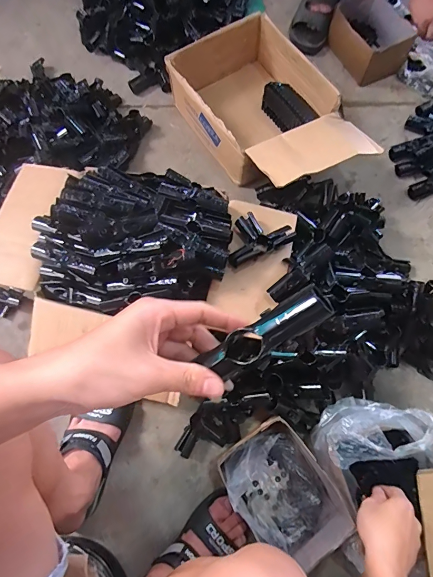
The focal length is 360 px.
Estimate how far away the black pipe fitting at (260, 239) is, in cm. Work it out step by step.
Endpoints: (228, 262), (295, 232)
Physical size ≈ 13.7 cm
Size in pixels = √((295 - 228)² + (262 - 232)²) = 73 px
Depth = focal length × physical size / size in pixels = 360 × 13.7 / 73 = 67.6 cm
